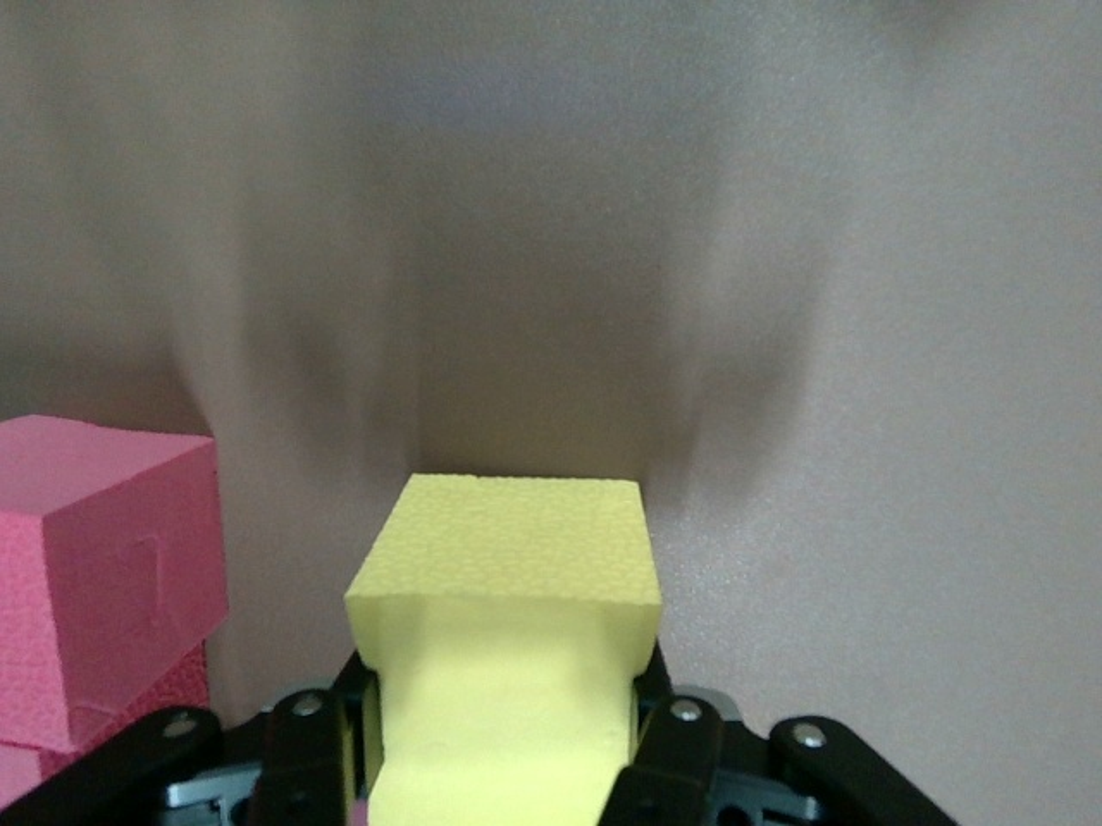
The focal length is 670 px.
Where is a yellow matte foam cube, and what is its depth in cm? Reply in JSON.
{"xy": [503, 601], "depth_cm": 12.2}
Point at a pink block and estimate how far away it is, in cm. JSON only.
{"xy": [112, 580], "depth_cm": 15.8}
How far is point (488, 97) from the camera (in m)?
0.16
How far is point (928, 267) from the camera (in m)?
0.15
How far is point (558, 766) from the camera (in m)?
0.13
